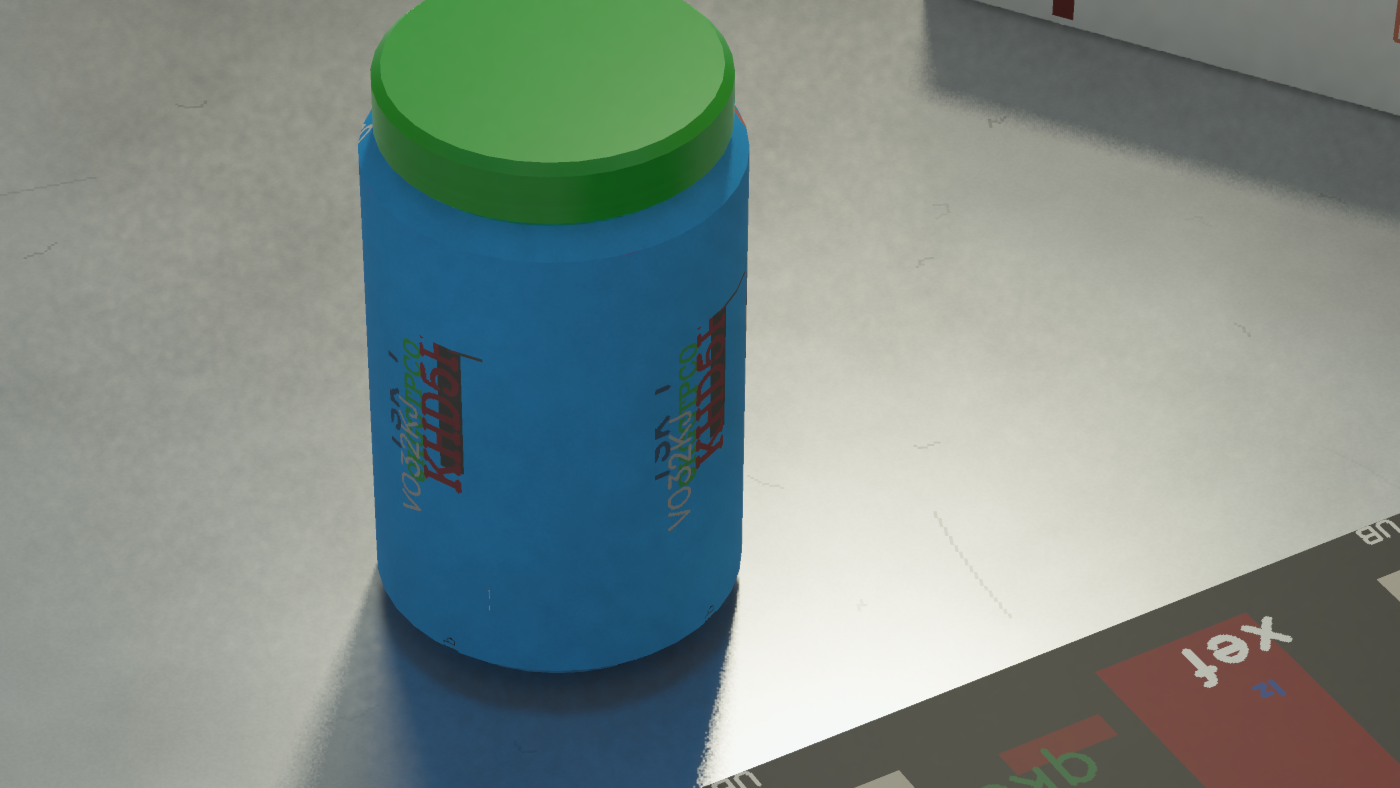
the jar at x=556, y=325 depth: 34.9 inches
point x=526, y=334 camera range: 35.0 inches
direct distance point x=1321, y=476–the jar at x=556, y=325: 8.1 inches
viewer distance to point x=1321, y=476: 39.6 inches
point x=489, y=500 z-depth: 36.1 inches
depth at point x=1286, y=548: 38.8 inches
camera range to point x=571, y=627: 36.9 inches
